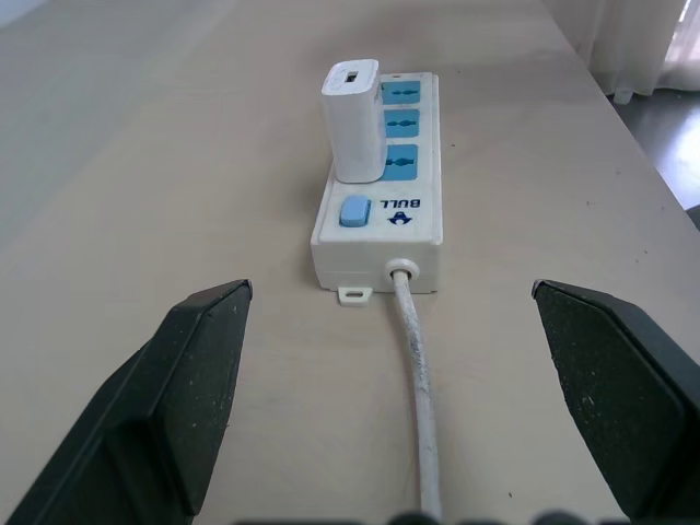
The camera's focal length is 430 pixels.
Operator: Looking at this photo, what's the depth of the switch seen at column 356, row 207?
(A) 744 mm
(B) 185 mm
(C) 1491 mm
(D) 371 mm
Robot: (B)
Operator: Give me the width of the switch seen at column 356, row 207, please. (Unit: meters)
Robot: 0.012 m
